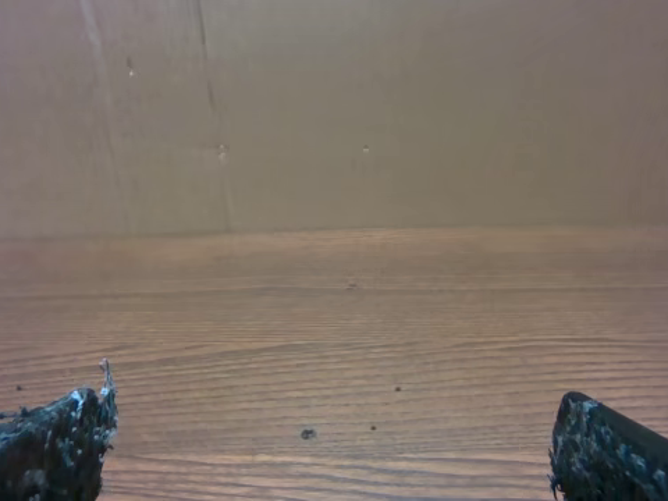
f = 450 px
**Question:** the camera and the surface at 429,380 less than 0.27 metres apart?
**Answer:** No

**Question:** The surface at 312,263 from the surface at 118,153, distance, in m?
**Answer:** 0.307 metres

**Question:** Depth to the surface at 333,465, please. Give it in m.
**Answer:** 0.292 metres

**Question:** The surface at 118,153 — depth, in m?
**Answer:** 0.606 metres

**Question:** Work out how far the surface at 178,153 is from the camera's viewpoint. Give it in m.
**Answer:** 0.602 metres

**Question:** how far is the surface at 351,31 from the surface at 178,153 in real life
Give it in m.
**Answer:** 0.271 metres

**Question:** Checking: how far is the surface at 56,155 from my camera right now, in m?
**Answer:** 0.610 metres

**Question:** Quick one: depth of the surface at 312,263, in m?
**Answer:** 0.543 metres

